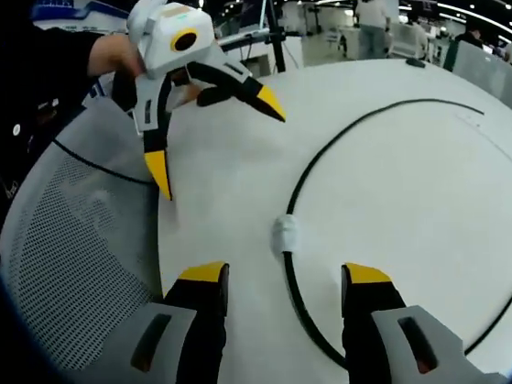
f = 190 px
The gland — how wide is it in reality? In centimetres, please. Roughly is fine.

2

